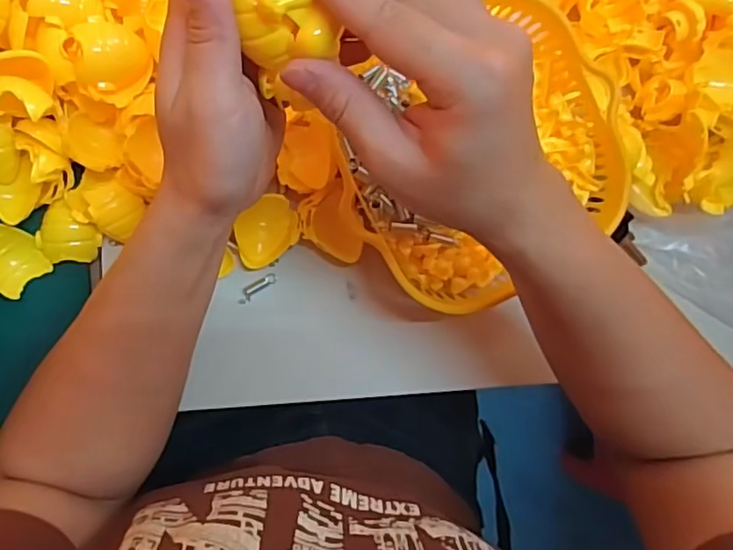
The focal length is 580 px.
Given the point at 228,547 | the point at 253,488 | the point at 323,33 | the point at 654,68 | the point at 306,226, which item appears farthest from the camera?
the point at 654,68

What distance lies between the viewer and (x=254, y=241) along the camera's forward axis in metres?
0.369

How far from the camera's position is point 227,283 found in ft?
1.234

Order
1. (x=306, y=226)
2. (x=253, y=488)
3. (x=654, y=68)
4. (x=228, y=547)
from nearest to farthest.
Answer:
(x=228, y=547) → (x=253, y=488) → (x=306, y=226) → (x=654, y=68)

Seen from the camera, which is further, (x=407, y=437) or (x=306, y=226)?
(x=407, y=437)

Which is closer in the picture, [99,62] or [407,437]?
[99,62]

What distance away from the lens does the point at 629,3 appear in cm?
40.2

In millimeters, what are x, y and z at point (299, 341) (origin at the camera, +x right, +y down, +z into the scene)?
(-48, 45, 403)

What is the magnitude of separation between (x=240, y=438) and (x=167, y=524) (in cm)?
12.0

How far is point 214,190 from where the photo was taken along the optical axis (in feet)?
0.783

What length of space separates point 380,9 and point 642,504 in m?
0.299

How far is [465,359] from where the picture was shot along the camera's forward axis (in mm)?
439

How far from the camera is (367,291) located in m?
0.413

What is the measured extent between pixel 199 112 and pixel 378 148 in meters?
0.072

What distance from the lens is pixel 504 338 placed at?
43.8 centimetres

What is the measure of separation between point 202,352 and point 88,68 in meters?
0.187

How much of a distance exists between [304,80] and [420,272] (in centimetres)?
17.1

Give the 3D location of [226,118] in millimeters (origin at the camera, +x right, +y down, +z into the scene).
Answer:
(-56, -62, 220)

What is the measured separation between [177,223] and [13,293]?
15.6 cm

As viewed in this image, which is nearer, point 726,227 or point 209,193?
point 209,193

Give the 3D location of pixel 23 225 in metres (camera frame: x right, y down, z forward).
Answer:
(-0.211, -0.030, 0.331)

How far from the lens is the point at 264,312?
0.391 meters

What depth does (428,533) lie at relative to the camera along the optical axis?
326 millimetres
